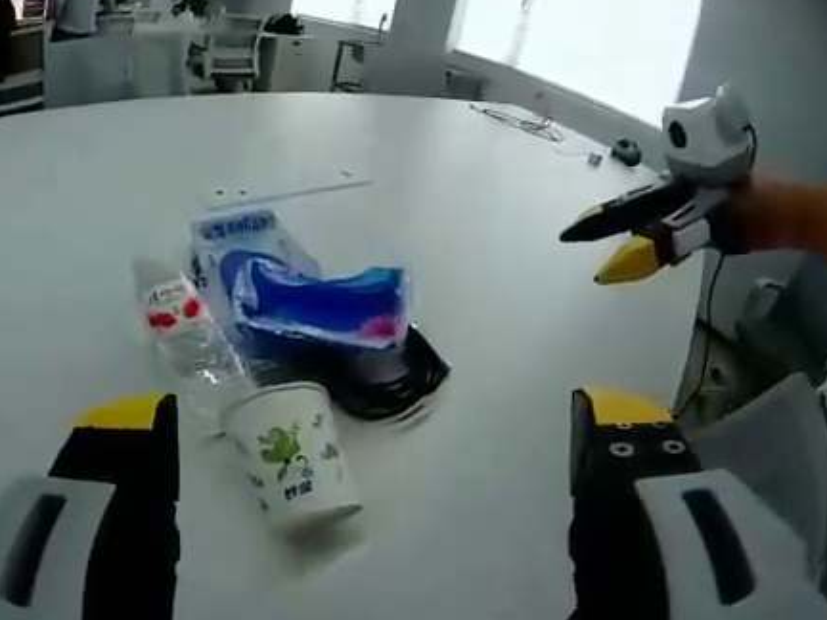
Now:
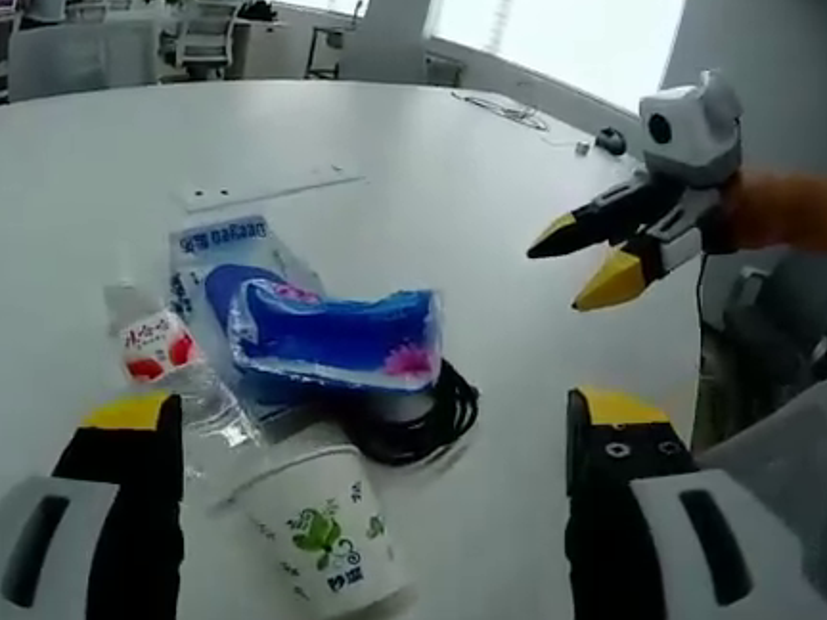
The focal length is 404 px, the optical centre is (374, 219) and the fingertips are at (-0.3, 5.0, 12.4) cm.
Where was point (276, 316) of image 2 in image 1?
[273, 287]
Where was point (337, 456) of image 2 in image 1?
[306, 390]
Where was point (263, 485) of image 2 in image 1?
[243, 408]
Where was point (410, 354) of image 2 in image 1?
[383, 322]
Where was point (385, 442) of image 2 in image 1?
[360, 398]
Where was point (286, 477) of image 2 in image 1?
[261, 402]
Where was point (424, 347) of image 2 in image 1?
[395, 316]
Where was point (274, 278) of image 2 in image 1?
[278, 261]
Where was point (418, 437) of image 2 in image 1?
[392, 397]
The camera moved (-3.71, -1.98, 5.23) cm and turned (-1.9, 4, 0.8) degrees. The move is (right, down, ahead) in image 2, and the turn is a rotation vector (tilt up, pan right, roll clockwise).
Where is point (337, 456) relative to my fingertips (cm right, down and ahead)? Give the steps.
In image 1: (306, 390)
Lens distortion: too large to triangulate
Estimated depth ≈ 17.3 cm
Right of the camera ≈ -1.8 cm
Down from the camera ≈ 11.6 cm
Offset = (right, down, depth) - fingertips = (-1.8, 11.6, 17.3) - (-0.3, 5.0, 12.4) = (-1.5, 6.6, 4.9) cm
Between the fingers? no
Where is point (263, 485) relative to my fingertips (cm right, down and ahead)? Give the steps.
In image 1: (243, 408)
Lens distortion: too large to triangulate
Estimated depth ≈ 15.4 cm
Right of the camera ≈ -5.2 cm
Down from the camera ≈ 12.4 cm
Offset = (right, down, depth) - fingertips = (-5.2, 12.4, 15.4) - (-0.3, 5.0, 12.4) = (-4.9, 7.4, 3.0) cm
Between the fingers? no
